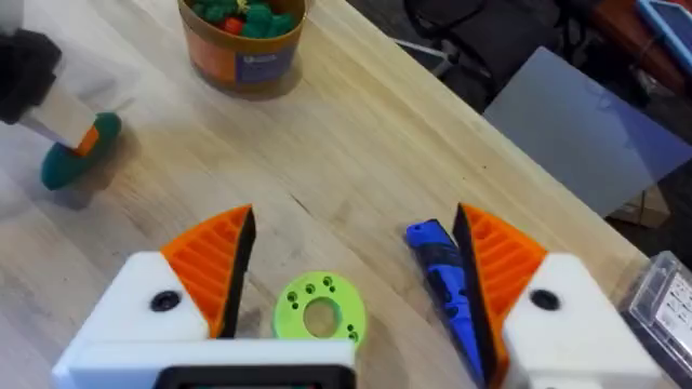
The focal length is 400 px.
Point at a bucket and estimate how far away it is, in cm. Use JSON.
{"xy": [241, 63], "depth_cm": 42.9}
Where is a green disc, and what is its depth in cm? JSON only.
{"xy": [318, 285], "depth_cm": 38.3}
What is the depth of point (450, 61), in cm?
183.0
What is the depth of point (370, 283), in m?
0.424
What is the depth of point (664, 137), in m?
1.273
